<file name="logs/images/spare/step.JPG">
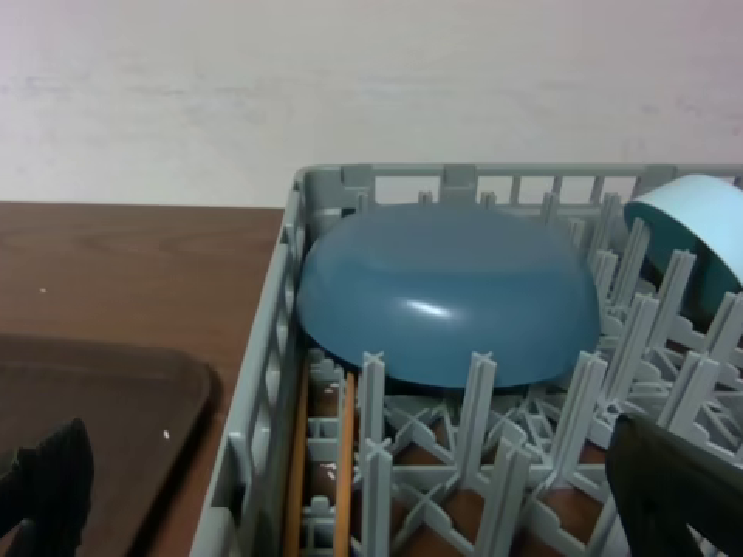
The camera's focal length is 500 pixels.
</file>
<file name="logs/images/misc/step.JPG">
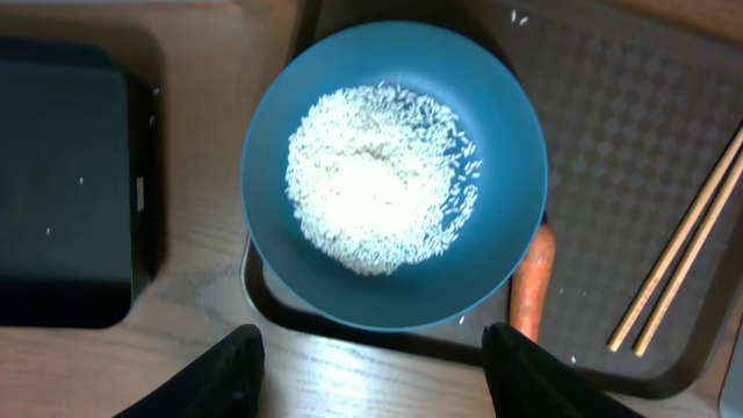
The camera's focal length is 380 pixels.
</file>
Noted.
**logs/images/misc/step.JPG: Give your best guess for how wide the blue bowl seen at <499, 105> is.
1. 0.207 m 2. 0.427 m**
1

